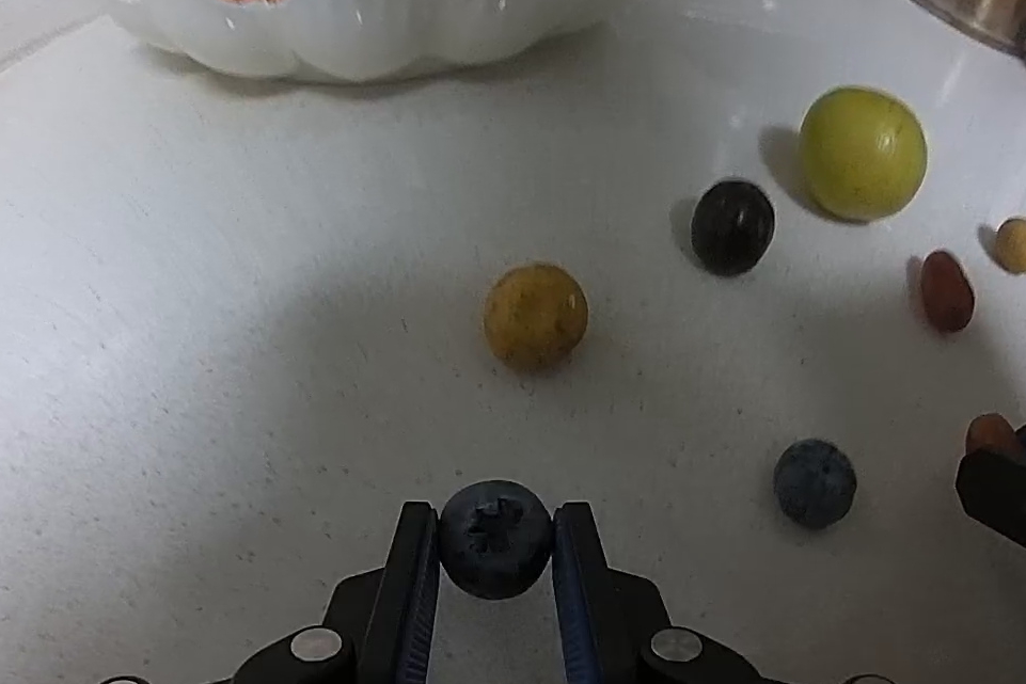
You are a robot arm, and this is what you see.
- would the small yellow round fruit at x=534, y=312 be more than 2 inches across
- nope
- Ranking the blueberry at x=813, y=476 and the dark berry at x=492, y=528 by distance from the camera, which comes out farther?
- the blueberry
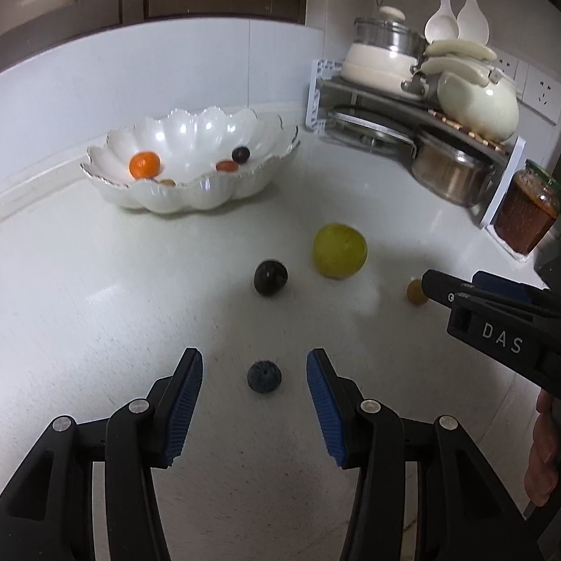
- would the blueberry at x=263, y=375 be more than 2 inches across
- nope
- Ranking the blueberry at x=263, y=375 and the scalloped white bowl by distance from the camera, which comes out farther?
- the scalloped white bowl
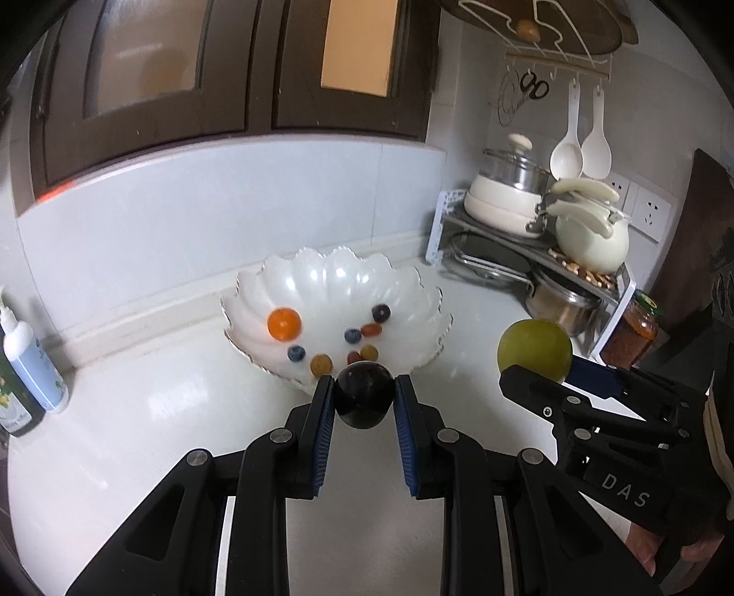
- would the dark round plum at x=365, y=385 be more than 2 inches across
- nope
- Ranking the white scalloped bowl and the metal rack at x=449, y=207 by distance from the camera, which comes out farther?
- the metal rack
